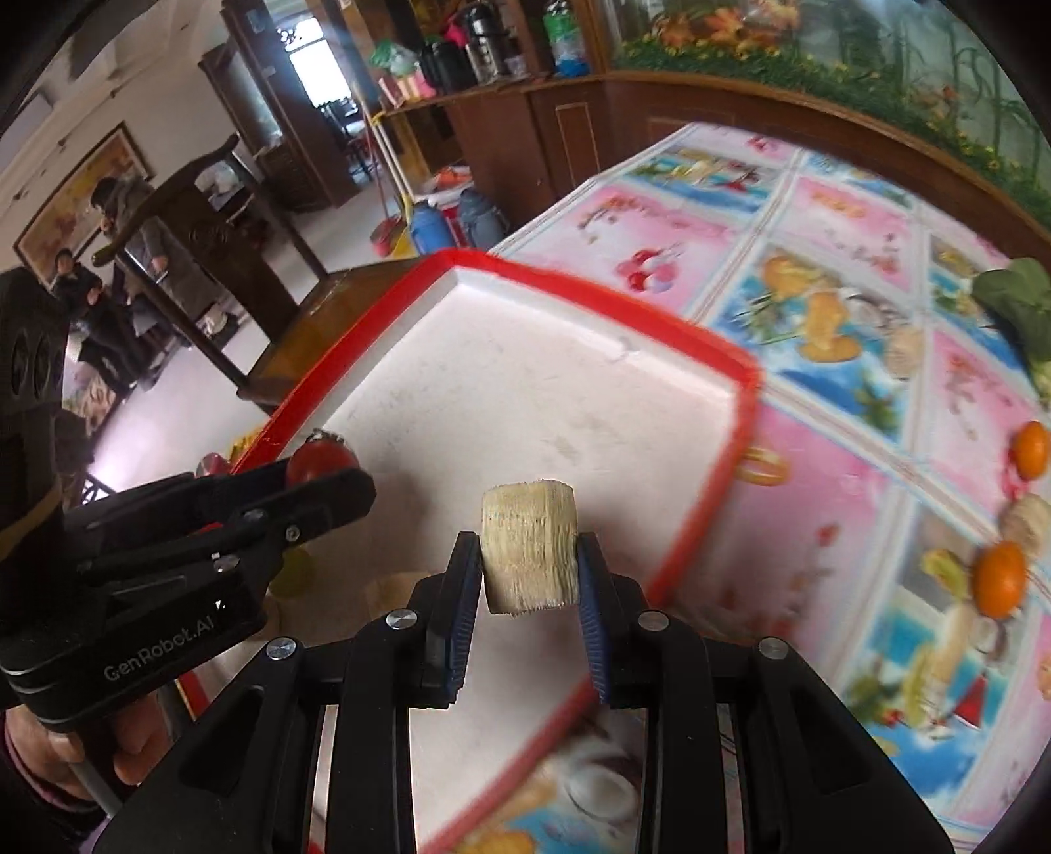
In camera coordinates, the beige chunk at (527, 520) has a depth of 10.9 centimeters.
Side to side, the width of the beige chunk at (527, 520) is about 2.6 centimeters.
